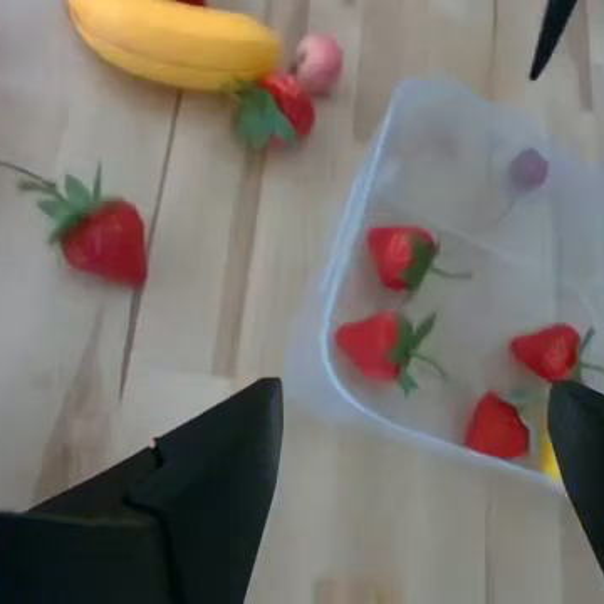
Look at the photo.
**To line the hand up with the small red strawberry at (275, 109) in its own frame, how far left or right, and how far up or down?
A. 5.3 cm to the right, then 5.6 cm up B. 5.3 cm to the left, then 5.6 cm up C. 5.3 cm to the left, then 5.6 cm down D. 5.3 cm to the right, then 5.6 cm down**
B. 5.3 cm to the left, then 5.6 cm up

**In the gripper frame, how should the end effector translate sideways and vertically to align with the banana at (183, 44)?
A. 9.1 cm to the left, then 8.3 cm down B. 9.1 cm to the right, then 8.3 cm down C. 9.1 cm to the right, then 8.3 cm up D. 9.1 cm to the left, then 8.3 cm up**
D. 9.1 cm to the left, then 8.3 cm up

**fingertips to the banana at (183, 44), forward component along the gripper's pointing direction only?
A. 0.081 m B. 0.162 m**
B. 0.162 m

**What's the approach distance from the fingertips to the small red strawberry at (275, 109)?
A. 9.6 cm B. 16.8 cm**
B. 16.8 cm

